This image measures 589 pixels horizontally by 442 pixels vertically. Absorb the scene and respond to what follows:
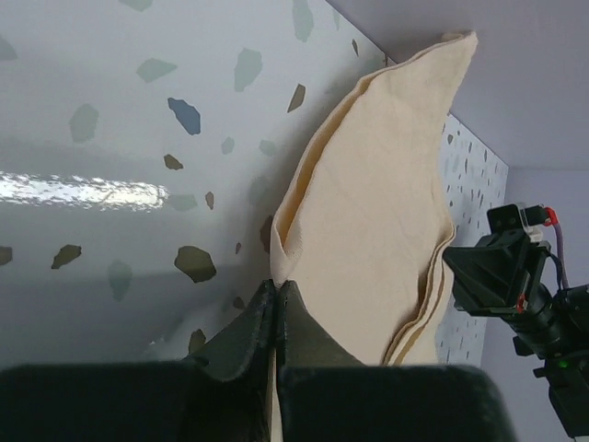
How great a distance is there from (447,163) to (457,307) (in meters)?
0.164

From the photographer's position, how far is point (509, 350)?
0.728 metres

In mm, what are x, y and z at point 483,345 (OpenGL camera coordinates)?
(388, -257, -753)

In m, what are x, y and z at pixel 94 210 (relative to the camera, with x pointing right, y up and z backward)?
(-0.062, 0.004, -0.108)

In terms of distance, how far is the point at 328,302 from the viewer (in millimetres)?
208

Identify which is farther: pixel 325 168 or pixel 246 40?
pixel 325 168

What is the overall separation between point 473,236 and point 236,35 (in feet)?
1.601

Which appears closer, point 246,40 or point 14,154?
point 14,154

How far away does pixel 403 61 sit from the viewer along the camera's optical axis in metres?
0.254

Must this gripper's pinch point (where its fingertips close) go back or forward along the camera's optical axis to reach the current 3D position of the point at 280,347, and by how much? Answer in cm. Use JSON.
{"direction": "back", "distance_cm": 6.7}

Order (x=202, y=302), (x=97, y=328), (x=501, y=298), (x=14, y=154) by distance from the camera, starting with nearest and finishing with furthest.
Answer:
(x=14, y=154) < (x=97, y=328) < (x=202, y=302) < (x=501, y=298)

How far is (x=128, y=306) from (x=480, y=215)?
550 mm

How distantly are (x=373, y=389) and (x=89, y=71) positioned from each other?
11.3 cm

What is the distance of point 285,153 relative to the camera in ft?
0.571

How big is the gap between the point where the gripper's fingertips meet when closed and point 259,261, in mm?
24

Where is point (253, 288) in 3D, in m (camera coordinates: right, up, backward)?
(-0.022, -0.030, -0.167)

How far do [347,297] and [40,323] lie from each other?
16.3 cm

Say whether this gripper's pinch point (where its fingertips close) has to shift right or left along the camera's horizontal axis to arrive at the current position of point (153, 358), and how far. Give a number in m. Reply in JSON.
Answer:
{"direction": "left", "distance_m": 0.045}

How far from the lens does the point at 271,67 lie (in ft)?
0.523

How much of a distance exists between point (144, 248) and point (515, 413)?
862 millimetres

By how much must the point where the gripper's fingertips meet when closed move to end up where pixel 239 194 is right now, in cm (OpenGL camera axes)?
(-1.8, 3.7, -0.6)

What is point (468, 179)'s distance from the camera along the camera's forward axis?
0.466 meters

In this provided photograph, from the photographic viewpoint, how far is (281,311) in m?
0.106

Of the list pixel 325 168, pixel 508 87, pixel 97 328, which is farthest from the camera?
pixel 508 87

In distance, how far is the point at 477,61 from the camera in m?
0.249

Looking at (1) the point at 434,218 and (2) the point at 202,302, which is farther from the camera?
(1) the point at 434,218

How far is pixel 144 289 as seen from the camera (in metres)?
0.124
